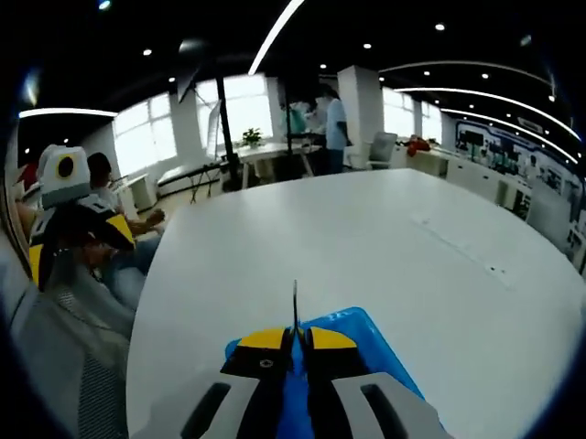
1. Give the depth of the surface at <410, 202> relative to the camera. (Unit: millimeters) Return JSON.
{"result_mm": 488}
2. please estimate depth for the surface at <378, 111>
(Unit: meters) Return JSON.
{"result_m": 2.982}
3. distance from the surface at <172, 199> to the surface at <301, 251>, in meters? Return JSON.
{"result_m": 3.719}
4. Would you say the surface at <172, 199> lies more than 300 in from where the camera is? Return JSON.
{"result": false}
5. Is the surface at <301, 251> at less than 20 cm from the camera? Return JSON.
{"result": false}
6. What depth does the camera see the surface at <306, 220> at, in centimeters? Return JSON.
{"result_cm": 42.6}
